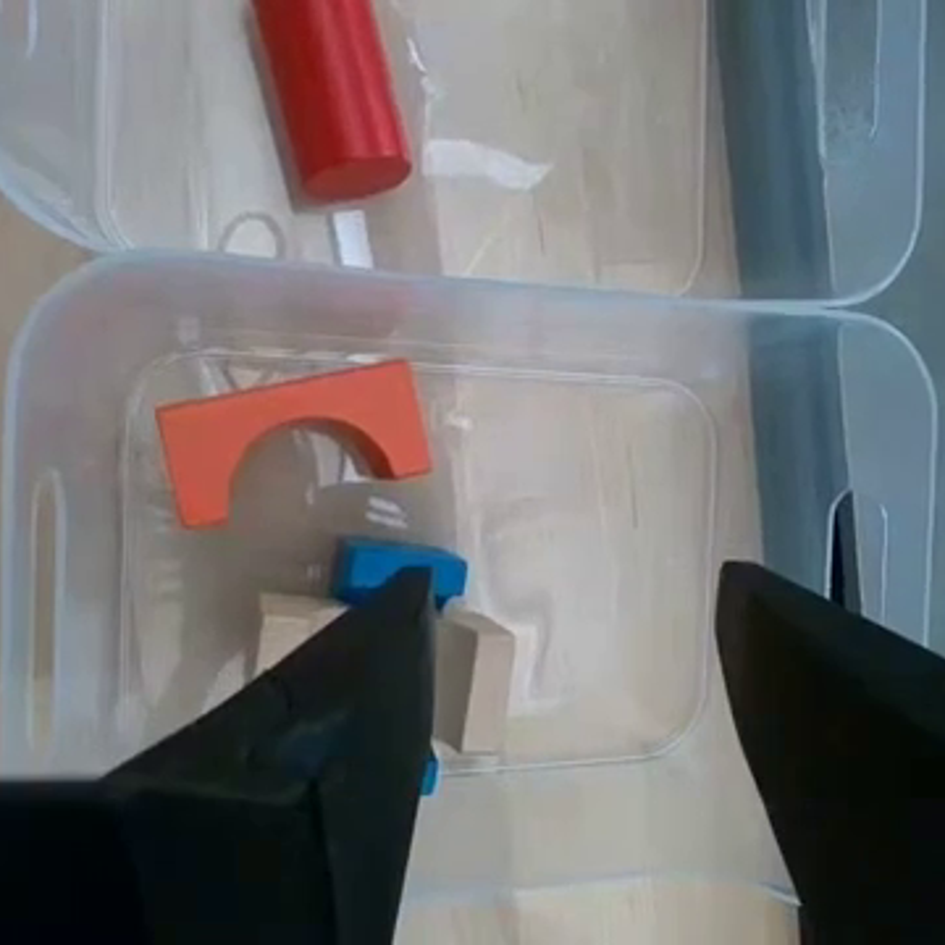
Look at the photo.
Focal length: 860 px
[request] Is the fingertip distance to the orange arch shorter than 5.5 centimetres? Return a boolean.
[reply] false
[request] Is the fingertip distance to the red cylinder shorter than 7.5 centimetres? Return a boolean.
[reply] false
